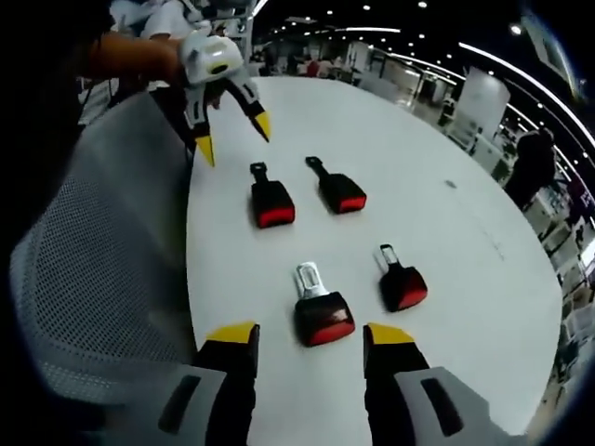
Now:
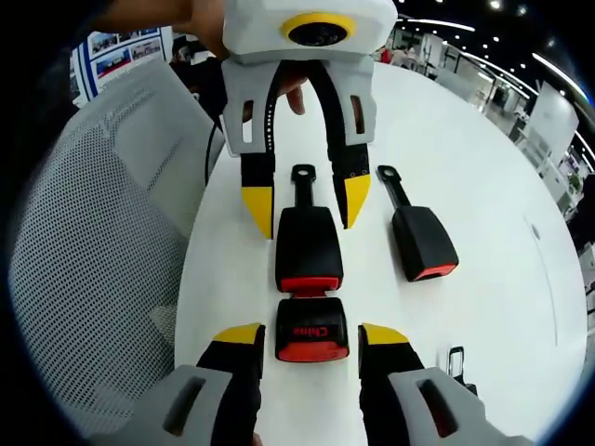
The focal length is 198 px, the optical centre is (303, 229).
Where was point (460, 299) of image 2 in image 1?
[380, 223]
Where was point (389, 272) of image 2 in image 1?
[322, 214]
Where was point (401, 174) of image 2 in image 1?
[322, 160]
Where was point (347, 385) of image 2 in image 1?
[317, 279]
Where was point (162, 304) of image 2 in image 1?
[172, 265]
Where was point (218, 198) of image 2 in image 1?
[201, 191]
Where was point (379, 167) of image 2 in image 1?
[306, 158]
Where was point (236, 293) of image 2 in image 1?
[229, 239]
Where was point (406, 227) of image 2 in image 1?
[327, 184]
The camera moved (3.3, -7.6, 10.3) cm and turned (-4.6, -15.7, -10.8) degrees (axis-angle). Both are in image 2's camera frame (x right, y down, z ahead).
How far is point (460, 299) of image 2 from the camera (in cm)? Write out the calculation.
In image 1: (380, 223)
Lens distortion: too large to triangulate
Depth by eye ≈ 15.1 cm
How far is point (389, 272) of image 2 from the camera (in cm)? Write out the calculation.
In image 1: (322, 214)
Lens distortion: too large to triangulate
Depth by eye ≈ 17.2 cm
